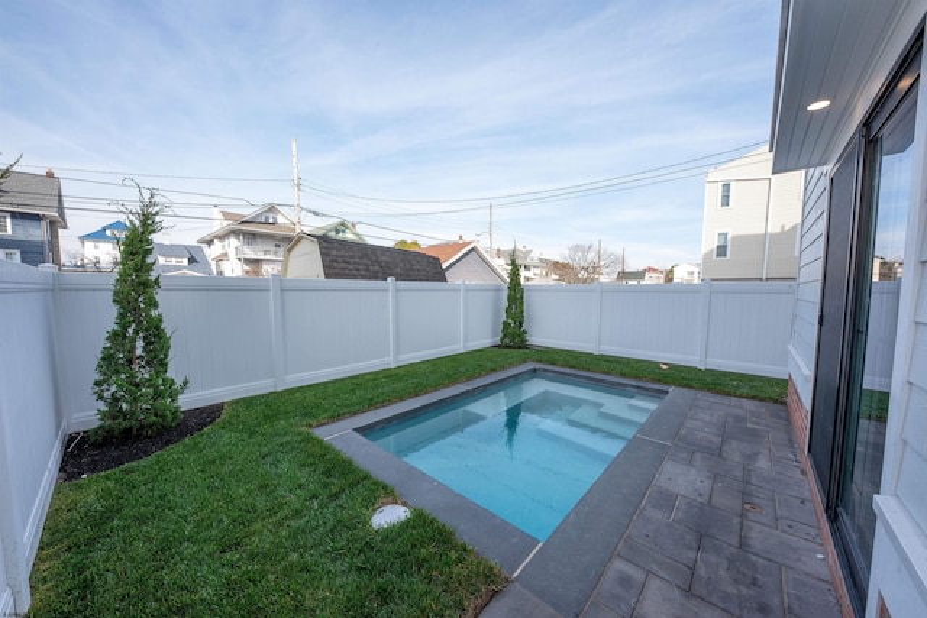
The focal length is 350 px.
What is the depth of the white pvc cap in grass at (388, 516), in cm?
237.7
